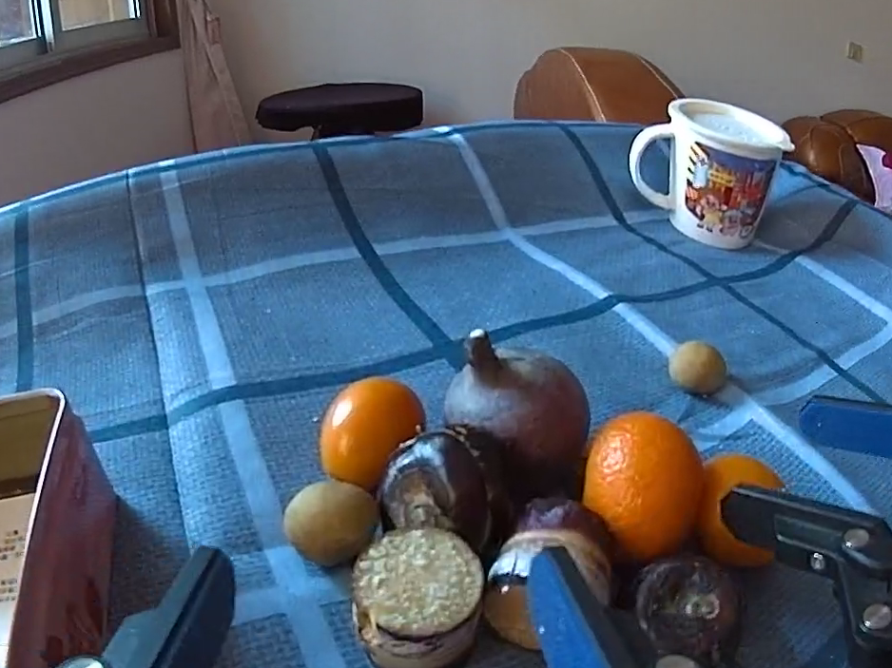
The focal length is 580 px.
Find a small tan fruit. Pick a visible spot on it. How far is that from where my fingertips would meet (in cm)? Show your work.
Where the fingertips would meet: pixel (380, 560), depth ≈ 13.1 cm
Small tan fruit: pixel (331, 520), depth ≈ 16.8 cm
Forward = object depth - fingertip depth = 16.8 - 13.1 = 3.7 cm
Right of the fingertips ≈ -1.4 cm
Down from the fingertips ≈ -0.2 cm
Total distance = √(forward² + right² + down²) = √(3.7² + (-1.4)² + (-0.2)²) = 4.0 cm
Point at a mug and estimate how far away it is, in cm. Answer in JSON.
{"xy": [727, 151], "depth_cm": 32.1}
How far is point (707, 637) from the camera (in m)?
0.13
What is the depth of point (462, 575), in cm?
14.2
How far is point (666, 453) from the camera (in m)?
0.15
